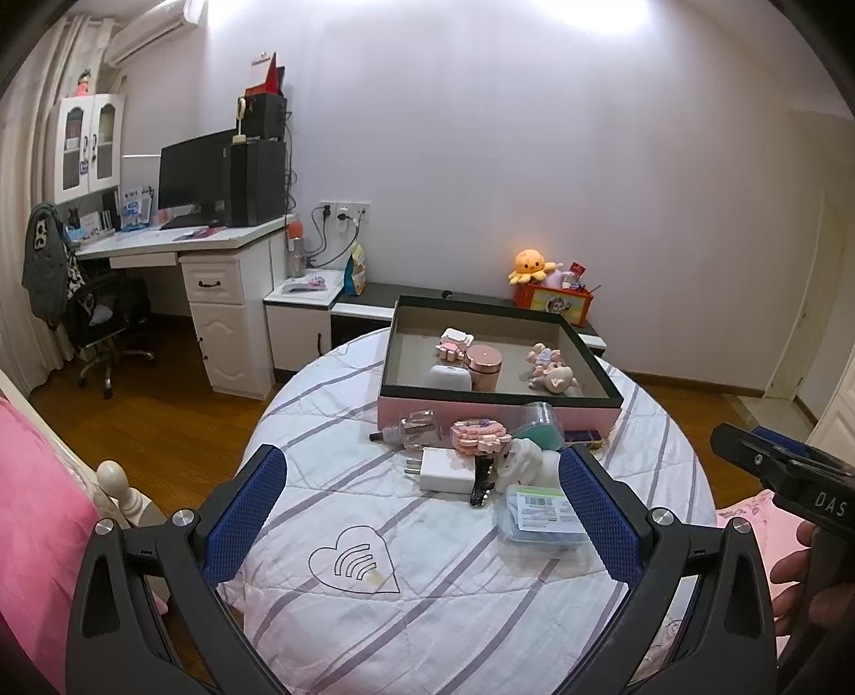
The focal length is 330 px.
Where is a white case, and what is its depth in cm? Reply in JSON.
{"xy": [449, 378], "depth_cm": 33.9}
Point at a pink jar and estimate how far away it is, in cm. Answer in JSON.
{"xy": [483, 366], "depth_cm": 36.6}
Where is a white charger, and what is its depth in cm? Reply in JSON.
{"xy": [443, 469], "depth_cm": 27.7}
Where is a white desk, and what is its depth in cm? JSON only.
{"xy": [213, 257], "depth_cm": 99.0}
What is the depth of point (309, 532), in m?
0.222
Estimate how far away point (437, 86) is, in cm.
108.4
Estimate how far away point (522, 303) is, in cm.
139.7
